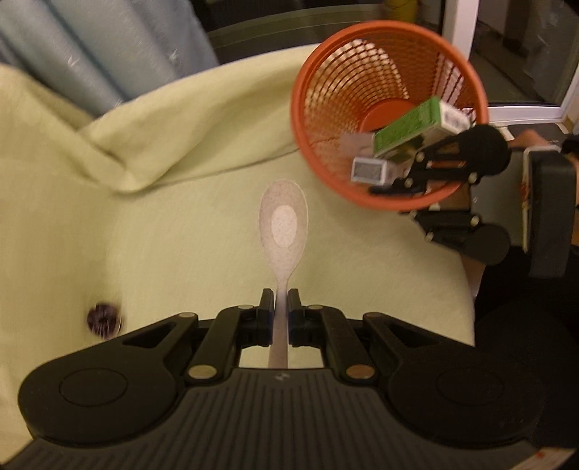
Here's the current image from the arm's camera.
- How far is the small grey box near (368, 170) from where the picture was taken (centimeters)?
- around 27.7 cm
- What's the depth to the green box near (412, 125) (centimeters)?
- around 22.3 cm
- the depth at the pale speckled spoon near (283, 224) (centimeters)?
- around 15.8 cm
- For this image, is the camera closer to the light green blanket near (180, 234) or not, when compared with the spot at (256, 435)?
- no
